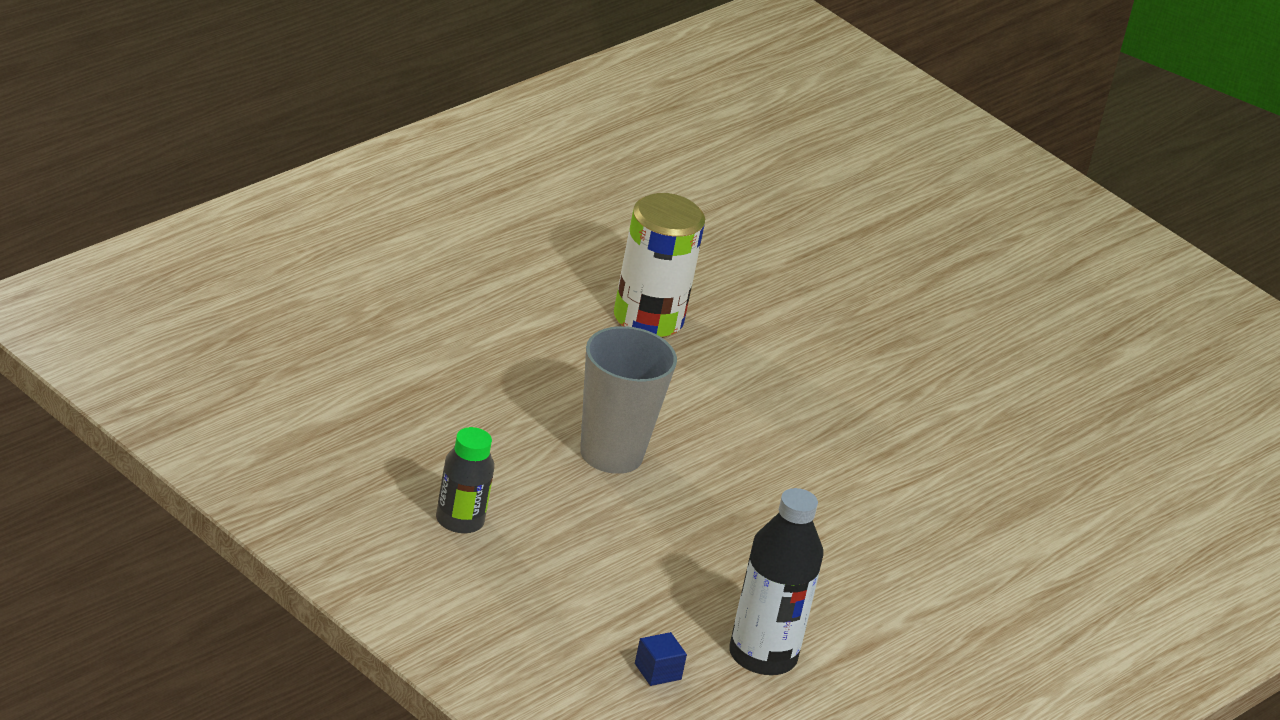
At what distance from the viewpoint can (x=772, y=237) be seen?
152.68 inches

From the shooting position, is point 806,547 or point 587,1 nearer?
point 806,547

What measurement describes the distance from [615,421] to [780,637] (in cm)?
28.0

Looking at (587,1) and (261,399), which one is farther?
(587,1)

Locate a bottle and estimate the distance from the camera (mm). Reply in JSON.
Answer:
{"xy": [466, 482], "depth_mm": 3402}

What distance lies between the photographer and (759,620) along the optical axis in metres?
3.318

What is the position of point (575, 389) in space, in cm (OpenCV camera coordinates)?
(-5.8, 2.6, 362.7)

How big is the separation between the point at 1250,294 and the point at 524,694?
3.301ft

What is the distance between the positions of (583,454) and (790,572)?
324 mm

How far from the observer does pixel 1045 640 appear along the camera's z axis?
3.445 m

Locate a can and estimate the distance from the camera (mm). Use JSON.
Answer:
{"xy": [659, 263], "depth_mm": 3657}

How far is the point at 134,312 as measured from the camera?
11.853 ft

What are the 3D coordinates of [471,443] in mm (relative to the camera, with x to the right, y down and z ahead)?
(-141, 70, 3394)

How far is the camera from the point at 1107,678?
3.418m

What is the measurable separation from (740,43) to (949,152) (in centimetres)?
26.0

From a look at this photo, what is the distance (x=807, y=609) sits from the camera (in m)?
3.324

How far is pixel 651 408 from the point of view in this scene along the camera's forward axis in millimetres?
3495

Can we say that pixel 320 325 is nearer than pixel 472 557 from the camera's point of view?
No

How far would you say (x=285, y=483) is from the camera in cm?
345.0
